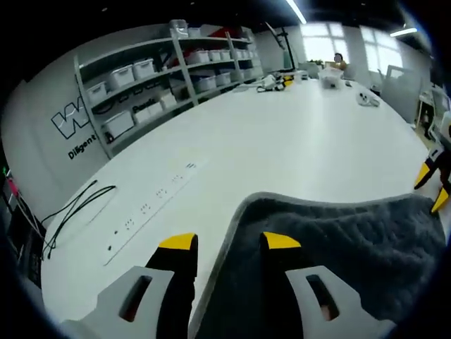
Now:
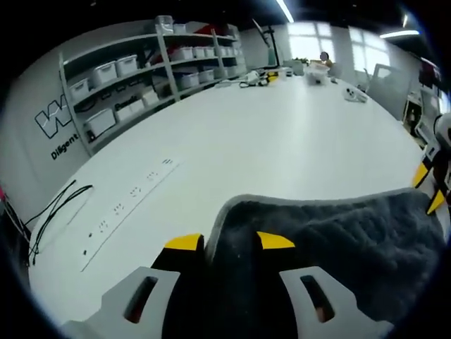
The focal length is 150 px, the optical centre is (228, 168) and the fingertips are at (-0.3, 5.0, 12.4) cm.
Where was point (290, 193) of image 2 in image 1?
[303, 195]
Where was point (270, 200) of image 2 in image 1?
[284, 198]
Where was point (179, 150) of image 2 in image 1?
[198, 152]
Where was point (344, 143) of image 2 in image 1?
[354, 148]
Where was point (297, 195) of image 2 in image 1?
[310, 197]
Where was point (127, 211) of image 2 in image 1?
[153, 211]
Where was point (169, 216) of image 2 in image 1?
[194, 215]
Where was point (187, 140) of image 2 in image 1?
[208, 146]
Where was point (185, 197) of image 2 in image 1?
[208, 198]
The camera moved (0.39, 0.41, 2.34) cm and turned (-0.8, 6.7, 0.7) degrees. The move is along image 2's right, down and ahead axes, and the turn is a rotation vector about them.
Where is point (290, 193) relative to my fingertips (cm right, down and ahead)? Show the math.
Same point in image 1: (303, 195)
Lens distortion: small
Corrected for the turn = (303, 195) rotated by (0.8, -6.7, -0.7) degrees = (282, 191)
Shift in x = 282 - 290 = -8 px, too small to triangulate
Depth by eye ≈ 15.7 cm
Right of the camera ≈ 7.0 cm
Down from the camera ≈ 2.8 cm
Offset = (right, down, depth) - fingertips = (7.0, 2.8, 15.7) - (-0.3, 5.0, 12.4) = (7.3, -2.2, 3.3) cm
Is that point where the fingertips would close? no
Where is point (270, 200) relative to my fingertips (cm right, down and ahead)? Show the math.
Same point in image 1: (284, 198)
Lens distortion: small
Corrected for the turn = (284, 198) rotated by (0.8, -6.7, -0.7) degrees = (265, 194)
Shift in y = 194 - 200 = -6 px, too small to triangulate
Depth by eye ≈ 12.9 cm
Right of the camera = (x - centre x) · depth / focal length = (270 - 228) · 12.9 / 150 = 3.6 cm
Down from the camera = (y - centre y) · depth / focal length = (200 - 168) · 12.9 / 150 = 2.8 cm
Offset = (right, down, depth) - fingertips = (3.6, 2.8, 12.9) - (-0.3, 5.0, 12.4) = (3.9, -2.2, 0.5) cm
Is that point where the fingertips would close? no
